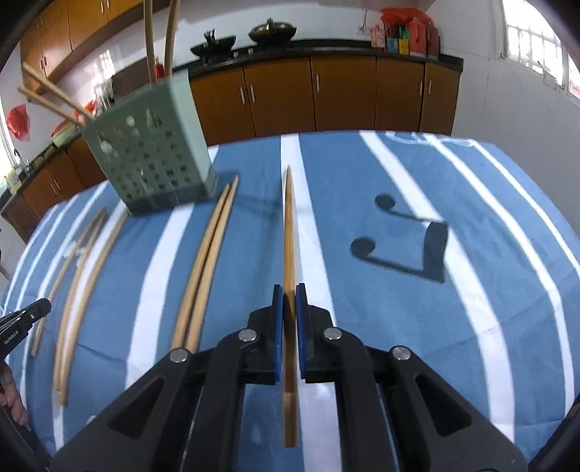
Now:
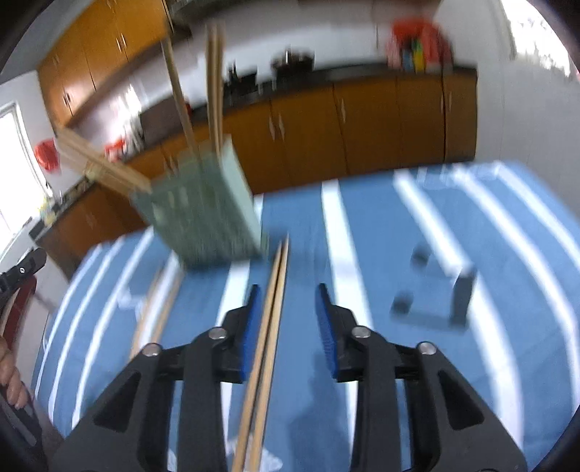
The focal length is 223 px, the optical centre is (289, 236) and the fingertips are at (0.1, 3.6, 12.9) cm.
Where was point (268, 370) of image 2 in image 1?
[198, 313]
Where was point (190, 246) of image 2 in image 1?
[134, 186]
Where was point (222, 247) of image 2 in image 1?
[167, 186]
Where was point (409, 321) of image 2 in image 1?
[370, 265]
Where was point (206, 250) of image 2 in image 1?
[150, 190]
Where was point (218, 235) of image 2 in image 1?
[163, 173]
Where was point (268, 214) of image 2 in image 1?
[221, 157]
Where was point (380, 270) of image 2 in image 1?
[338, 214]
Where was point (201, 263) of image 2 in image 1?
[145, 206]
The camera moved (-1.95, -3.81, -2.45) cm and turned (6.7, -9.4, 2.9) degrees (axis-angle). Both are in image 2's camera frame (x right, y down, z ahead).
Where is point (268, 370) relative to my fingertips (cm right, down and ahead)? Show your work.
Match in image 1: (198, 313)
Lens distortion: too large to triangulate
Depth by eye ≈ 16.9 cm
Right of the camera ≈ -1.8 cm
Down from the camera ≈ 11.7 cm
From the fingertips = (right, down, depth) − fingertips = (-1.8, 11.7, 16.9) − (0.1, 3.6, 12.9) = (-1.9, 8.1, 4.0) cm
Would the fingertips close on that exact spot? no
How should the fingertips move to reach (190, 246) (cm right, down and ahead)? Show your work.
Match in image 1: (134, 186)
Lens distortion: too large to triangulate
Depth by eye ≈ 26.3 cm
Right of the camera ≈ -12.4 cm
Down from the camera ≈ 1.3 cm
From the fingertips = (right, down, depth) − fingertips = (-12.4, 1.3, 26.3) − (0.1, 3.6, 12.9) = (-12.5, -2.3, 13.4) cm
Would the fingertips close on that exact spot? no
